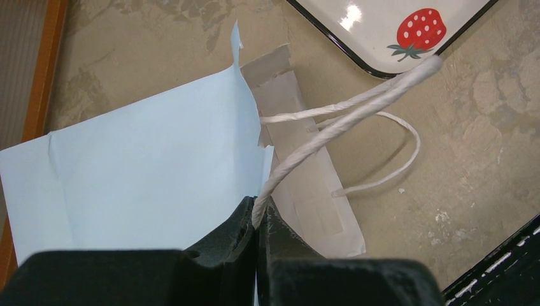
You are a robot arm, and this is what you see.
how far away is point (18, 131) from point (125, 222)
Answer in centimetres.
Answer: 29.3 centimetres
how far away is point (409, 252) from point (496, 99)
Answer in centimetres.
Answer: 17.6 centimetres
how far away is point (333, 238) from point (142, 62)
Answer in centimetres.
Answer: 31.5 centimetres
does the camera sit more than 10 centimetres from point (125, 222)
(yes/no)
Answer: yes
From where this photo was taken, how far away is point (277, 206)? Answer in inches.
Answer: 11.8 inches
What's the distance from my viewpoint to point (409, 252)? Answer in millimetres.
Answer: 275 millimetres
